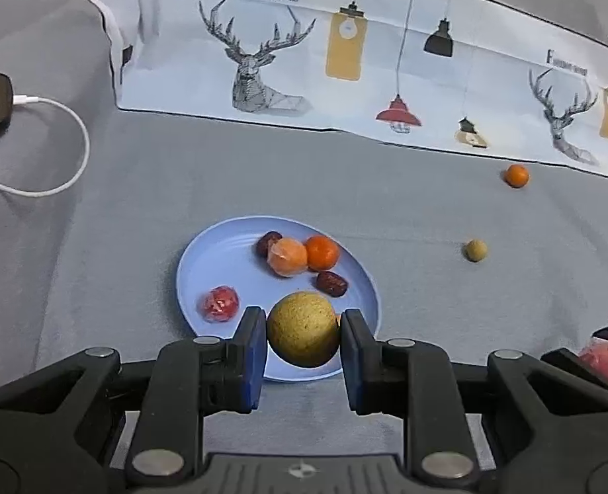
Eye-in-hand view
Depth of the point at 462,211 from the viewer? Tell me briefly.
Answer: Roughly 66.2cm.
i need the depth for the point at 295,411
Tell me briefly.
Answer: About 40.5cm.
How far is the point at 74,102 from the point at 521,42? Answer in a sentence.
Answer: I get 76.4cm.
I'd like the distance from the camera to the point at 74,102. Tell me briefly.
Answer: Roughly 44.3cm from the viewpoint.
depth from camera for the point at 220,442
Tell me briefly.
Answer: Somewhere near 37.1cm.
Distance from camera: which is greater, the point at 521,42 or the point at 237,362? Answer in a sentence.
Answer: My answer is the point at 521,42.
